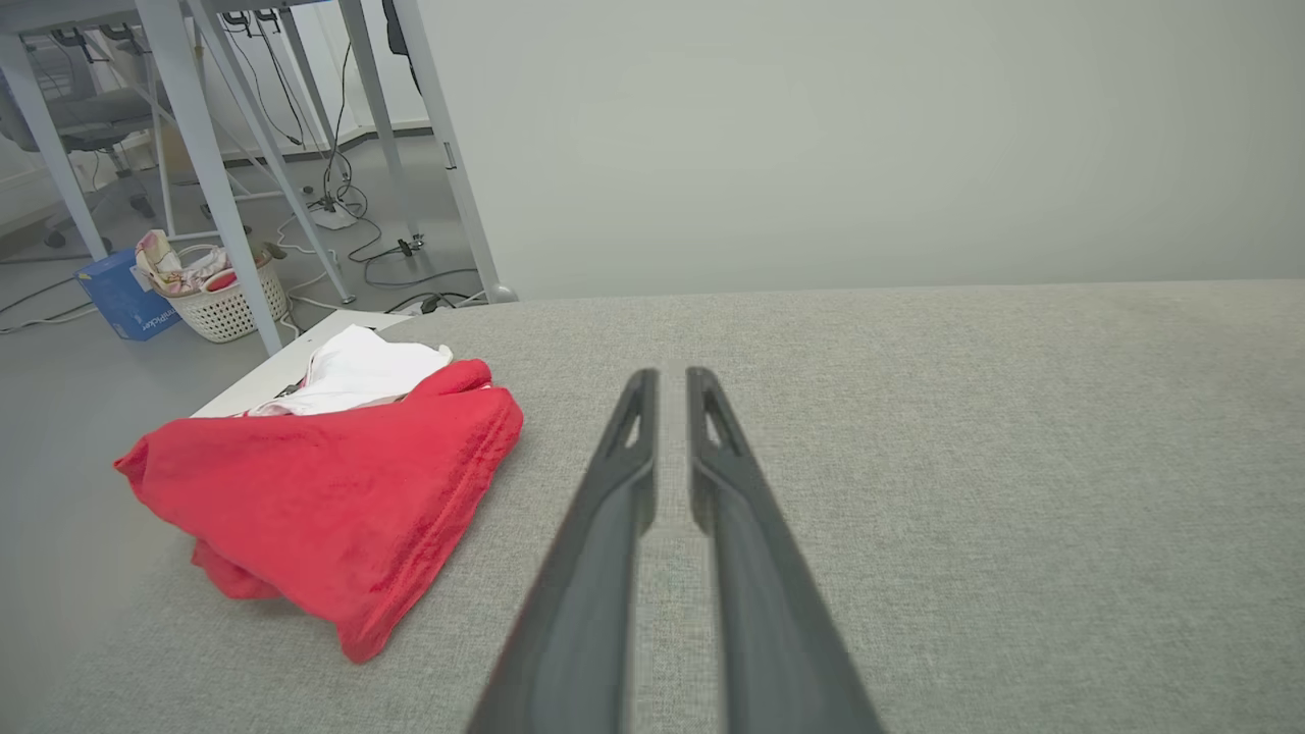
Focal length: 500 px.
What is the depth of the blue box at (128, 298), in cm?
116.5
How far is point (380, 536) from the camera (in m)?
0.233
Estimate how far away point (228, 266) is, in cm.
124.3
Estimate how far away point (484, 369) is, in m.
0.353
